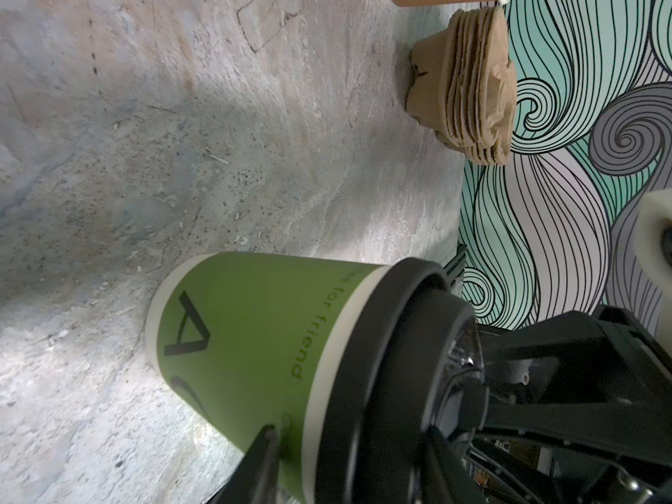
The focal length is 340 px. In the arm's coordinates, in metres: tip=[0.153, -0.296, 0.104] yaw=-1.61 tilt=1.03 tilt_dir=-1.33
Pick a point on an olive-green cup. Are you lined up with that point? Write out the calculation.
Olive-green cup: at (242, 343)
Spot straight below the gripper: (210, 379)
Offset right in the picture ≈ 0.002 m
Offset up in the picture ≈ 0.016 m
Picture right, in the arm's axes = (cos(yaw), sin(yaw)) = (cos(-1.61), sin(-1.61)) = (-0.039, -0.999)
Picture up, in the arm's axes = (-sin(yaw), cos(yaw)) = (0.999, -0.039)
Move = offset right · picture right + offset up · picture up = 0.002 · (-0.039, -0.999) + 0.016 · (0.999, -0.039) = (0.016, -0.003) m
Goal = tip + move = (0.153, -0.296) + (0.016, -0.003) = (0.169, -0.299) m
Distance to move = √(0.016² + (-0.003)²) = 0.016 m
Lined up (within 0.02 m)? 0.016 < 0.02, so yes
